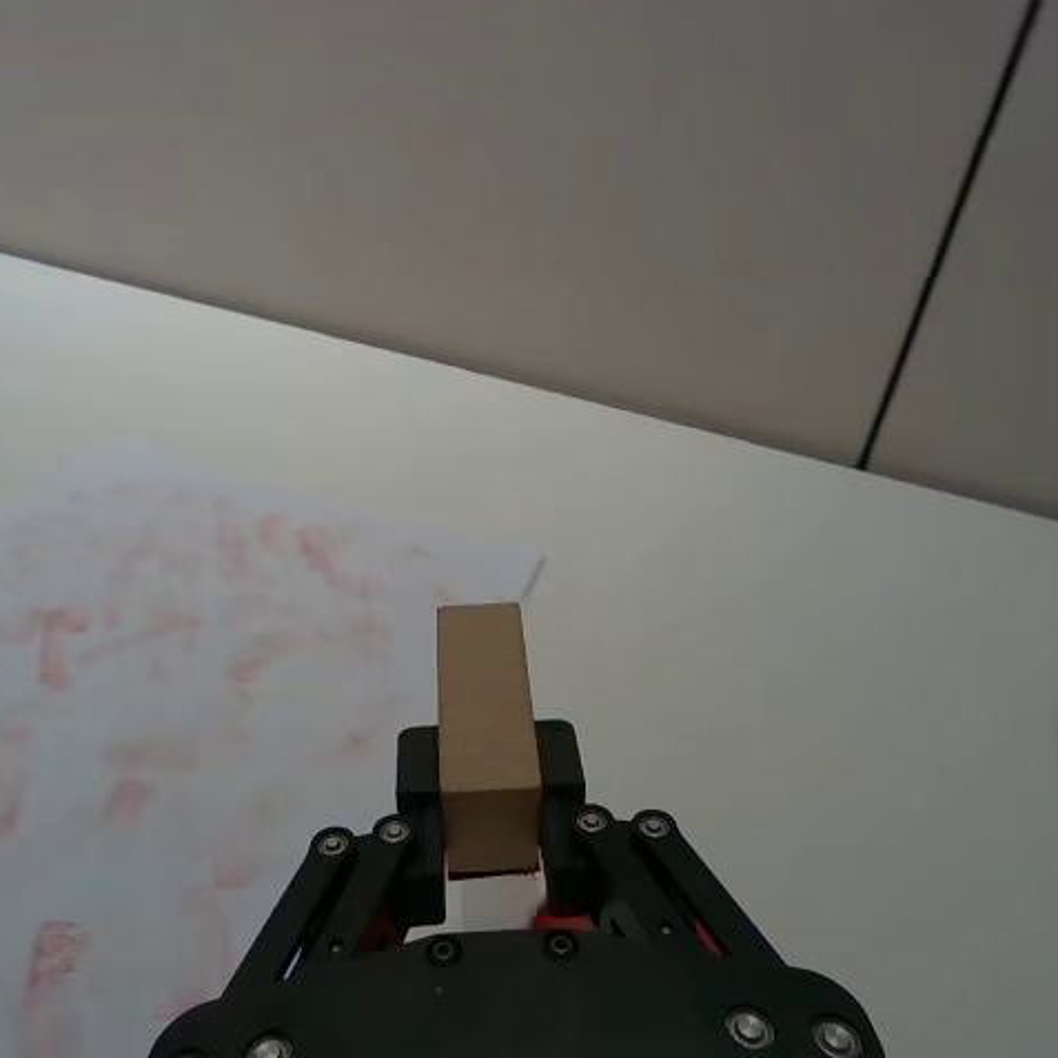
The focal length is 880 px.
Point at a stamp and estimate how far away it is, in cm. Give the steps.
Pixel: (491, 710)
Endpoints: (483, 604), (494, 870)
Size in the image = √((494 − 483)² + (870 − 604)²) = 266 px
Actual size ≈ 5.0 cm
Distance = focal length × actual size / size in the image = 880 × 5.0 / 266 = 16.5 cm
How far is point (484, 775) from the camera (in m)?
0.153
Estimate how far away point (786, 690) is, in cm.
30.2
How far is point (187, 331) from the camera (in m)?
0.488
